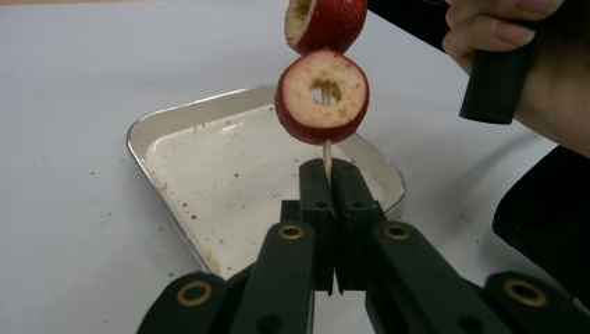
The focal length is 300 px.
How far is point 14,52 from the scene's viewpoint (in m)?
0.255

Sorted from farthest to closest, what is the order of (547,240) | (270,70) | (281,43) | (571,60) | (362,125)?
(281,43)
(270,70)
(362,125)
(547,240)
(571,60)

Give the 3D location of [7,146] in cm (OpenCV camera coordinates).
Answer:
(-18.1, -1.3, 18.9)

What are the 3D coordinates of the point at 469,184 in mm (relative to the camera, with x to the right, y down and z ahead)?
(149, 15, 256)

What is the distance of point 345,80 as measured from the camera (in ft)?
0.296

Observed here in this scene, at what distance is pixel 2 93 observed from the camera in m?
0.219

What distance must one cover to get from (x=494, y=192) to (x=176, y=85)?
29.2cm

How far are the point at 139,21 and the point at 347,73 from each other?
340 mm

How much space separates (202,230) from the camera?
0.173 m

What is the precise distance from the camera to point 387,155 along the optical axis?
26.2 centimetres

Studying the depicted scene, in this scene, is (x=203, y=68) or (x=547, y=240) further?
(x=203, y=68)

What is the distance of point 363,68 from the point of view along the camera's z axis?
0.373 metres

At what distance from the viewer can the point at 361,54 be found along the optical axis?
40.1 centimetres

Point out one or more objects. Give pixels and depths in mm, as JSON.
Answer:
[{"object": "wooden skewer", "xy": [327, 160], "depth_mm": 98}, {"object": "metal tray", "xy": [173, 121], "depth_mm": 220}]

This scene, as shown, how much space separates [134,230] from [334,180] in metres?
0.130

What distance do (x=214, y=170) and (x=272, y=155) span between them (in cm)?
4.5

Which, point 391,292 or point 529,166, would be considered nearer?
point 391,292

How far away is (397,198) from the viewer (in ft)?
0.674
